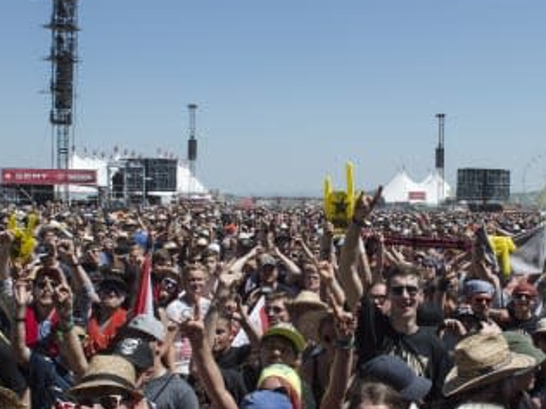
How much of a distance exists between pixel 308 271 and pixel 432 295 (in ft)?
4.44

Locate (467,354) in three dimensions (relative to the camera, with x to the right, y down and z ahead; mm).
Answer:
(867, 672, 3693)

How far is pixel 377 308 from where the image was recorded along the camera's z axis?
5.56 meters

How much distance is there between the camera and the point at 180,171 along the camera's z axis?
74.7 meters

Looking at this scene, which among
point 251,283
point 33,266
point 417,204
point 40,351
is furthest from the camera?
point 417,204

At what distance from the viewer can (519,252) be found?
12.0 meters

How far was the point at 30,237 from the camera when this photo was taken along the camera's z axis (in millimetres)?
9996

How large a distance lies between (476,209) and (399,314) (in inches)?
2343

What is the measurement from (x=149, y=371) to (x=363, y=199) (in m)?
2.39

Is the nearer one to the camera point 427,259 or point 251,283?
point 251,283

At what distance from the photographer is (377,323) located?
5453mm

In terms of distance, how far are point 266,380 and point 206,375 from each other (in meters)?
0.35

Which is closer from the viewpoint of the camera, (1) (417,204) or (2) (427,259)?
(2) (427,259)

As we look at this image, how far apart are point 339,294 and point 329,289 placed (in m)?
0.46

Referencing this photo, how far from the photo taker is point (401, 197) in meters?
78.3

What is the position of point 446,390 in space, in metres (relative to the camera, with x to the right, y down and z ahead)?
(0.77, 0.82, 3.65)

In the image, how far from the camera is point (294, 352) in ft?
15.7

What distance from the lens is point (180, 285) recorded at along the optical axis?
9295 mm

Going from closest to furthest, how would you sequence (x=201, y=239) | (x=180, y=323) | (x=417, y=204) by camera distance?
(x=180, y=323), (x=201, y=239), (x=417, y=204)

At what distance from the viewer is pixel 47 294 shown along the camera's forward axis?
6334 millimetres

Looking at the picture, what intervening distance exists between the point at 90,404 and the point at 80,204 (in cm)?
5153

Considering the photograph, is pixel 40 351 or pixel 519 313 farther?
pixel 519 313

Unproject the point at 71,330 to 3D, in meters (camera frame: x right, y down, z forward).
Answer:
(-1.11, 0.70, 4.76)
